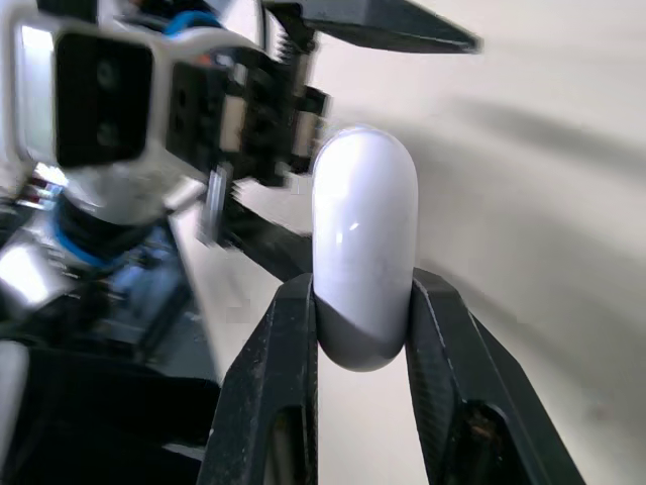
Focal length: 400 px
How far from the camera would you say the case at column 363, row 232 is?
7.5 centimetres

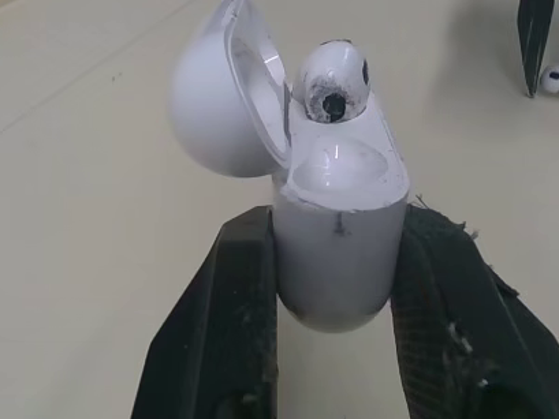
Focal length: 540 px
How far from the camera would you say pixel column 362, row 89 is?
8.4 centimetres

